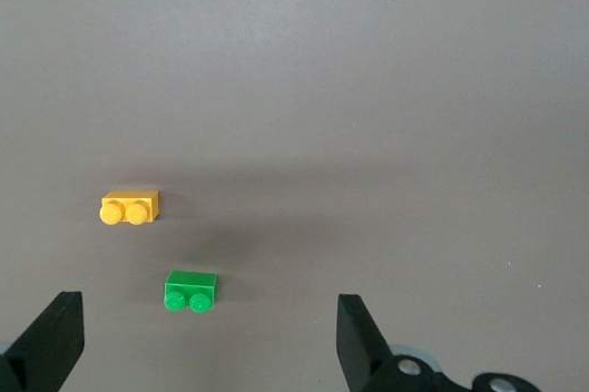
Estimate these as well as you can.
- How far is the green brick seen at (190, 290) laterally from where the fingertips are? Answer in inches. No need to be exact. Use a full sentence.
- With respect to the gripper tips, the lateral displacement of the green brick seen at (190, 290) is 2 inches to the left.
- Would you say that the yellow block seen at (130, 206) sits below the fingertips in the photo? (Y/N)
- N.
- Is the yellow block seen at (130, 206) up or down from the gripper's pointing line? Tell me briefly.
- It's down.
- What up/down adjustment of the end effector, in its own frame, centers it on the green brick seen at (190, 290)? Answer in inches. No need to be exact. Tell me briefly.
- Go 6 inches down.
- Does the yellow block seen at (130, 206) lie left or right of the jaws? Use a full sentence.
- Aligning the TCP with the yellow block seen at (130, 206) requires a shift to the left.
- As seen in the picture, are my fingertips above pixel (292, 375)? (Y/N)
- Y.
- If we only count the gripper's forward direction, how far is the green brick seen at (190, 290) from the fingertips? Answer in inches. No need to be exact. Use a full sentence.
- Along the tool axis, the green brick seen at (190, 290) sits beyond the tool tip by 14 inches.
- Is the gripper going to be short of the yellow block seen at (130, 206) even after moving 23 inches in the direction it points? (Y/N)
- N
